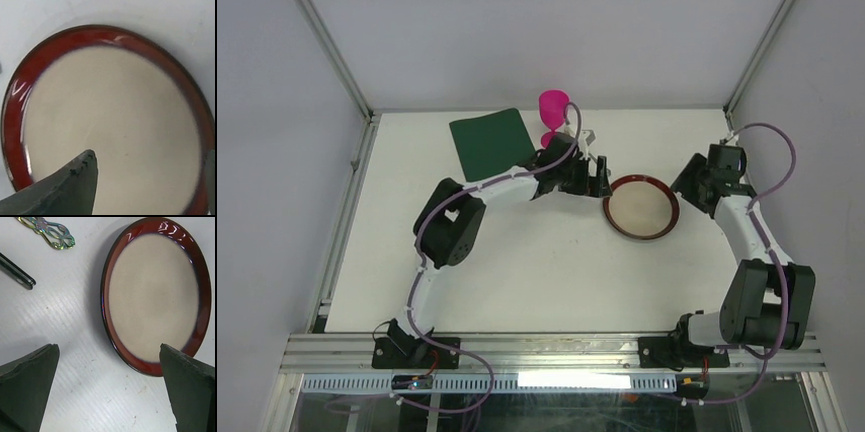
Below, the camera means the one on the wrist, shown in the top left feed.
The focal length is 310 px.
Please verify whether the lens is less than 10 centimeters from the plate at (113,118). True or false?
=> False
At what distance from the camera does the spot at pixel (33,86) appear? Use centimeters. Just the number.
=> 29.7
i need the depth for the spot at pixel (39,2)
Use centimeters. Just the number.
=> 28.7
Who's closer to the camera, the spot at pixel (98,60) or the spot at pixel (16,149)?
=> spot at pixel (98,60)
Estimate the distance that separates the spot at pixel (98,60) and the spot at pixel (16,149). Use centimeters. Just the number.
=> 12.0
